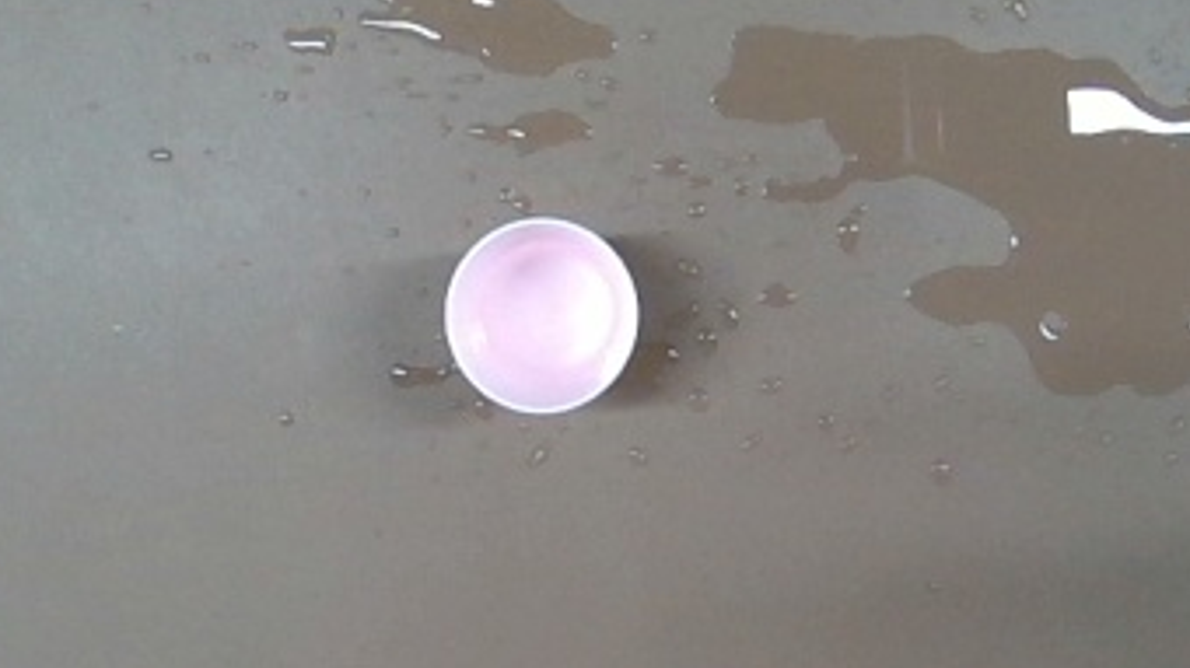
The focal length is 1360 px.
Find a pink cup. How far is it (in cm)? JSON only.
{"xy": [540, 302], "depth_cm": 56.8}
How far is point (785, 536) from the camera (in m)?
0.64
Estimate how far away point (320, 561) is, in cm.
64.0
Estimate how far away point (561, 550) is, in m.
0.64
